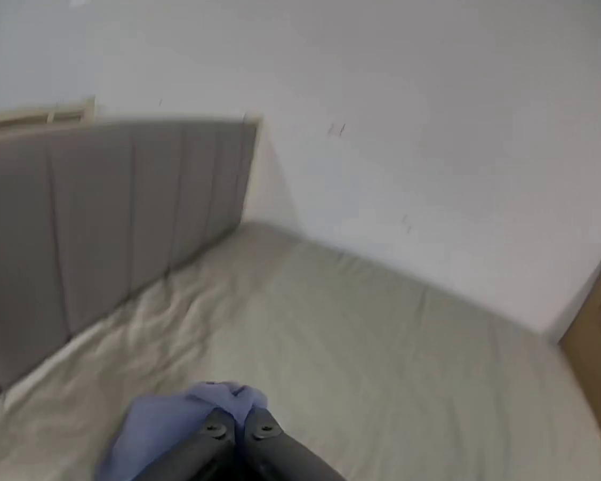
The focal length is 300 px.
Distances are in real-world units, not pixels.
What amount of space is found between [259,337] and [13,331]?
0.442 m

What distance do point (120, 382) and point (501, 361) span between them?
0.989 meters

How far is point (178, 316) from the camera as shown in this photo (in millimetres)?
557

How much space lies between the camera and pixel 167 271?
2.170ft

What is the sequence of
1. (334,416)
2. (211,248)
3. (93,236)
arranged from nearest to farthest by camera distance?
(93,236)
(334,416)
(211,248)

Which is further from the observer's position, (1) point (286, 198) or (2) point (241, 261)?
(1) point (286, 198)

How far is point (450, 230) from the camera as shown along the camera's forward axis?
3.306ft

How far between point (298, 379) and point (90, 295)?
0.401 meters

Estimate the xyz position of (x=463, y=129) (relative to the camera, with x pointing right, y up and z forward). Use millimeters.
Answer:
(552, 376, 898)

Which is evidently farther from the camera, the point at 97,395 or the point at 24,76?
the point at 24,76

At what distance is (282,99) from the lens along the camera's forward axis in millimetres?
1007

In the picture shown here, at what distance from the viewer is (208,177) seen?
0.720m

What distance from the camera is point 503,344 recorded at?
2.791 feet

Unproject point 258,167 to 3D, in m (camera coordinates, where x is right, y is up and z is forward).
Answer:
(-0.150, 0.275, 1.105)

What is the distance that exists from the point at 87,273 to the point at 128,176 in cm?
17.8

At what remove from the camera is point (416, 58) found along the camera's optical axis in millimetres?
860

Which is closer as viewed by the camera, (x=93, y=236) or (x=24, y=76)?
(x=93, y=236)

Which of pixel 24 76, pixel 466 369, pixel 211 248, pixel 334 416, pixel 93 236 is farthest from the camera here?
pixel 24 76

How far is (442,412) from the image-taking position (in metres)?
0.516

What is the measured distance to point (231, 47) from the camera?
0.974 meters

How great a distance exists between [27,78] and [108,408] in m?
2.092

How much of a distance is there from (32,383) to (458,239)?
1.224 m

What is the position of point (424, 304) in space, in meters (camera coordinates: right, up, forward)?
(0.407, -0.194, 0.928)
